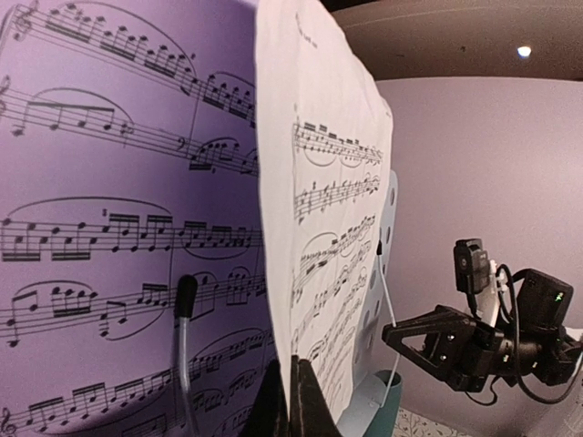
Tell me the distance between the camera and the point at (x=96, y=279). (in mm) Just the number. 69
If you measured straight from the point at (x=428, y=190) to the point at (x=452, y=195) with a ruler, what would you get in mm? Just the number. 65
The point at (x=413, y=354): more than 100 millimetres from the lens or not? yes
